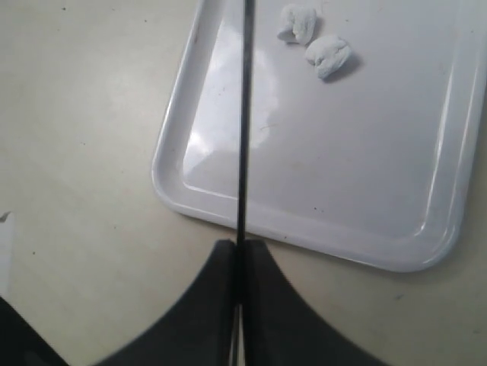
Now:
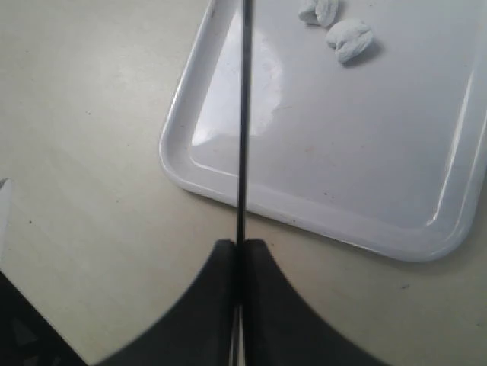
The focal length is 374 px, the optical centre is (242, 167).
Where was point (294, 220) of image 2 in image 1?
[285, 237]
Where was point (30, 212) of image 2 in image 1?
[32, 244]
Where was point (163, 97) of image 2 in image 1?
[153, 123]
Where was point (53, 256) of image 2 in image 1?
[56, 286]
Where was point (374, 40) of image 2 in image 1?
[352, 54]
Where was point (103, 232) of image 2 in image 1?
[103, 259]
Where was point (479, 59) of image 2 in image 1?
[456, 65]
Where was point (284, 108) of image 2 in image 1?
[269, 126]
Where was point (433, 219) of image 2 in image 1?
[421, 228]
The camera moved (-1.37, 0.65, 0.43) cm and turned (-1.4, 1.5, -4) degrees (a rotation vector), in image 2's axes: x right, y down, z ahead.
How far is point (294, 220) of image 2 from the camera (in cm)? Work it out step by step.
In image 1: (285, 237)
Lens distortion: small
Without the rotation = (285, 237) rotated by (1.4, -1.5, 4) degrees = (270, 230)
Shift in x = 270 - 294 = -24 px
Pixels from centre = 270 - 242 = 28 px
Depth = (focal length * move right - pixels from centre * move ahead) / shift = (374 * (-1.37) - 28 * 0.43) / (-24) = (-512.38 - 12.04) / (-24) = -524.42 / (-24) = 21.9 cm
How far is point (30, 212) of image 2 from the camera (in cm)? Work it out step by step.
In image 1: (32, 244)
Lens distortion: small
Without the rotation = (32, 244) rotated by (1.4, -1.5, 4) degrees = (15, 220)
Shift in x = 15 - 30 = -15 px
Pixels from centre = 15 - 242 = -227 px
Depth = (focal length * move right - pixels from centre * move ahead) / shift = (374 * (-1.37) - (-227) * 0.43) / (-15) = (-512.38 - (-97.61)) / (-15) = -414.77 / (-15) = 27.7 cm
